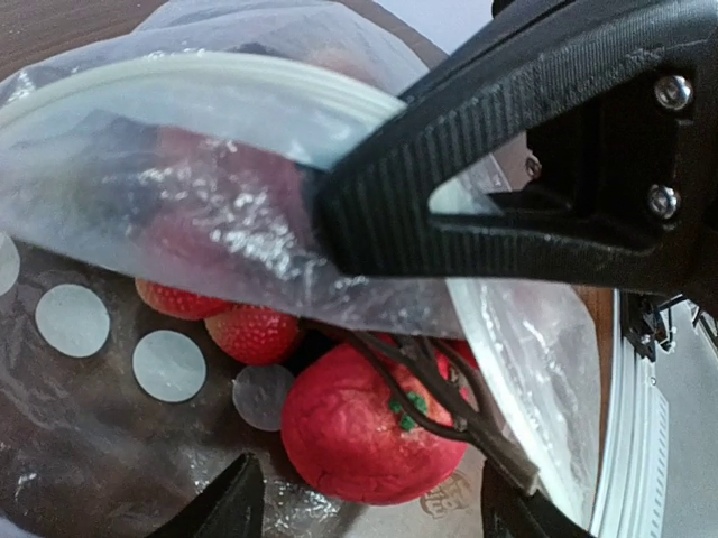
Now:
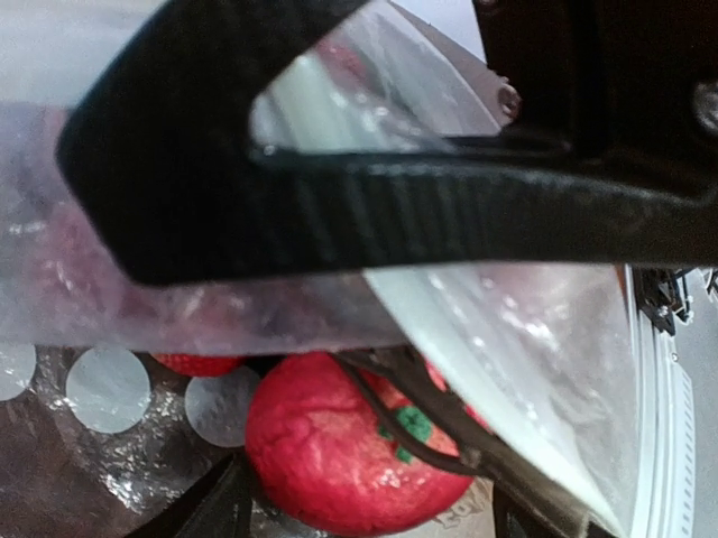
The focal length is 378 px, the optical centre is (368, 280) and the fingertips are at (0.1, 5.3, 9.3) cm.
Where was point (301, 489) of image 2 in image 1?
[327, 447]
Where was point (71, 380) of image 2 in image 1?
[138, 351]
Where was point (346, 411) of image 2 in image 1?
[366, 391]
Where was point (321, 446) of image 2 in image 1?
[346, 413]
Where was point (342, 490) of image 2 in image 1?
[358, 447]
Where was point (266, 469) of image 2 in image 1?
[300, 436]
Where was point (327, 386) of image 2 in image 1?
[354, 373]
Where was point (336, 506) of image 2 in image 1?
[352, 461]
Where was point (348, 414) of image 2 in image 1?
[368, 393]
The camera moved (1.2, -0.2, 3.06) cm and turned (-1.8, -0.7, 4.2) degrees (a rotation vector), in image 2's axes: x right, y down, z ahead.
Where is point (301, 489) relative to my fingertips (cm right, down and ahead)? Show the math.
In image 1: (327, 447)
Lens distortion: too large to triangulate
Estimated depth ≈ 7.9 cm
Right of the camera ≈ -1.6 cm
Down from the camera ≈ 4.9 cm
Offset = (right, down, depth) - fingertips = (-1.6, 4.9, 7.9) - (0.1, 5.3, 9.3) = (-1.7, -0.4, -1.4) cm
Is that point where the fingertips would close? yes
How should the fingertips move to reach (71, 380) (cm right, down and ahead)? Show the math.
In image 1: (138, 351)
Lens distortion: too large to triangulate
Estimated depth ≈ 9.3 cm
Right of the camera ≈ -9.6 cm
Down from the camera ≈ 3.2 cm
Offset = (right, down, depth) - fingertips = (-9.6, 3.2, 9.3) - (0.1, 5.3, 9.3) = (-9.7, -2.1, 0.0) cm
Is that point where the fingertips would close? no
